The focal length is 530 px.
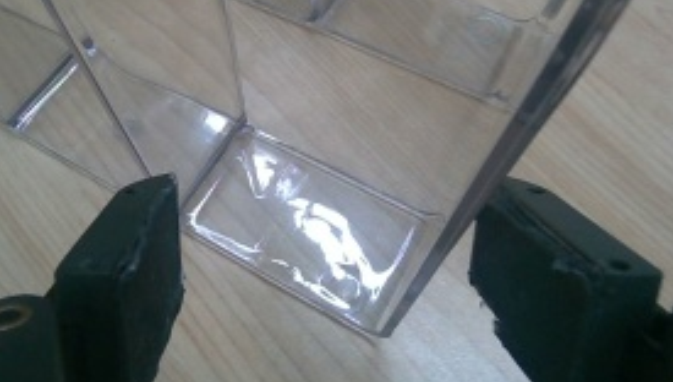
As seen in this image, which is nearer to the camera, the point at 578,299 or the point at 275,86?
the point at 578,299

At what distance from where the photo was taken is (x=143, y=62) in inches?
8.31

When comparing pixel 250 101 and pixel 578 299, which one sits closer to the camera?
pixel 578 299

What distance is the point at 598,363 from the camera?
7.5 cm

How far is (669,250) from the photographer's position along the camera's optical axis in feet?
0.612

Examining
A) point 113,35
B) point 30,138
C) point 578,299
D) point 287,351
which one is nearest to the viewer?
point 578,299

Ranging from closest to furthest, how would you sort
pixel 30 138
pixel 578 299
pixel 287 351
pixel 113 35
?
1. pixel 578 299
2. pixel 287 351
3. pixel 30 138
4. pixel 113 35

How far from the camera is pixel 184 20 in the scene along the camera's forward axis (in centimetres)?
22.1

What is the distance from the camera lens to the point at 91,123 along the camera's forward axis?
0.649 ft

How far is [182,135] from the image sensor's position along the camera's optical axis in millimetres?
197

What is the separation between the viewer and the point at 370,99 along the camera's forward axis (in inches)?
8.18

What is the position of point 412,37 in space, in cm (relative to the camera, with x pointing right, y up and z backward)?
(3.0, 6.3, -22.2)

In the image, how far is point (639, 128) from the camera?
207mm

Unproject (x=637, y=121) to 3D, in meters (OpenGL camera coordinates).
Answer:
(0.110, 0.026, -0.208)

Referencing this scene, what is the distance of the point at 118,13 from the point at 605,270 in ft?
0.710

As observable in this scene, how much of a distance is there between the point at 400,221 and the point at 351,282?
0.091 feet

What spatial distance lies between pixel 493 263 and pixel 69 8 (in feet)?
0.700

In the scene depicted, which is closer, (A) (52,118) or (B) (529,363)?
(B) (529,363)

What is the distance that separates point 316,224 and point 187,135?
0.060 m

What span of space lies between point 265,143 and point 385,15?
0.079 metres

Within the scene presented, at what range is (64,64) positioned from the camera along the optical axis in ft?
0.687

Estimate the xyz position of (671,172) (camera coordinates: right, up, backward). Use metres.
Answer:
(0.117, 0.007, -0.200)

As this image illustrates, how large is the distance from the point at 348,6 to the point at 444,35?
0.042 metres
